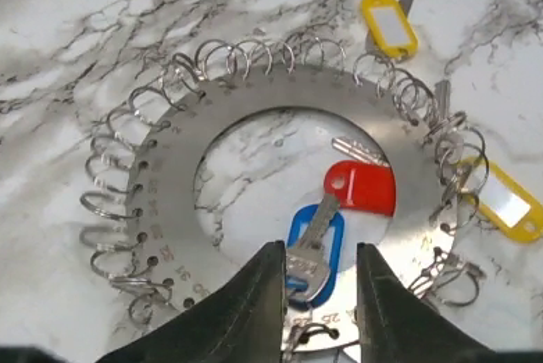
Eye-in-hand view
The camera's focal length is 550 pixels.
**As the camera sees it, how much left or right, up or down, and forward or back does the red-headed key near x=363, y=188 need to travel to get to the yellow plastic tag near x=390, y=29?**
Right 0.7 in, up 3.4 in, forward 2.1 in

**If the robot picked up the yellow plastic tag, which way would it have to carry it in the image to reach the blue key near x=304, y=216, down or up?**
Down

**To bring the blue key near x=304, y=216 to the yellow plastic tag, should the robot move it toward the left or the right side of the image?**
Right

